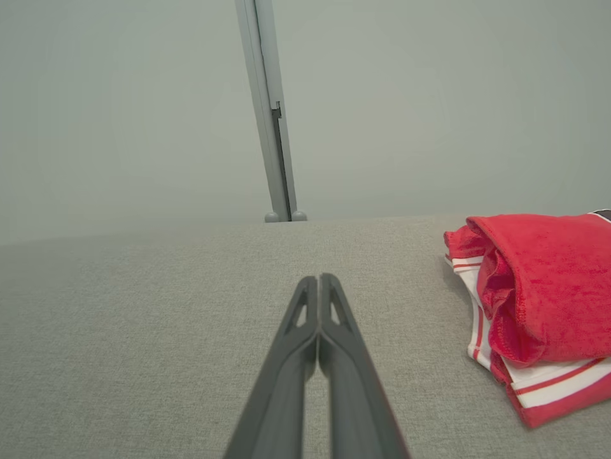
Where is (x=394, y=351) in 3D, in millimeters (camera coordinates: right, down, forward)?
(73, 100, 249)

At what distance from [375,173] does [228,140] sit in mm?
365

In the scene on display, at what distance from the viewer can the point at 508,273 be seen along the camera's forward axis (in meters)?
0.237

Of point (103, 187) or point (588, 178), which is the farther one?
point (103, 187)

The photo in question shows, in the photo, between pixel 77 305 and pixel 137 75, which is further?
pixel 137 75

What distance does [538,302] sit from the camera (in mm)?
216

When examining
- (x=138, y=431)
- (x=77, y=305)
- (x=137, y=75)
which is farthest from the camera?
(x=137, y=75)

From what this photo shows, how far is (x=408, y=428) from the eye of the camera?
0.644 ft

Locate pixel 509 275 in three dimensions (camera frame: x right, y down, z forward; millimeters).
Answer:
(158, 36, 236)

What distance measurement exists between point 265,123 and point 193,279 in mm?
495

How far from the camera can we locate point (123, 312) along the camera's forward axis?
1.066 feet

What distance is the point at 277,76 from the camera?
2.299 feet

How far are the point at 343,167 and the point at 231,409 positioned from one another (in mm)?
641

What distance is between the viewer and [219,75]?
71.2cm

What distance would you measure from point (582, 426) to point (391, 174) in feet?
2.114

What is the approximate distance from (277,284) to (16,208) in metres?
1.015

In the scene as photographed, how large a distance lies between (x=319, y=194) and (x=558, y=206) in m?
0.600

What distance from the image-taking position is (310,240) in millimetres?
434

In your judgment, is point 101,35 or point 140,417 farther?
point 101,35

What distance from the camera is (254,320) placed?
294 mm

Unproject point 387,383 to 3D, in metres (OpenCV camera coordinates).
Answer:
(0.061, 0.115, 0.225)

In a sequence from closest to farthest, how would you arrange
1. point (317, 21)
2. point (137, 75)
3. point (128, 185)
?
point (317, 21) → point (137, 75) → point (128, 185)

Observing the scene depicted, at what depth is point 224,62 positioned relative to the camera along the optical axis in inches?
27.52
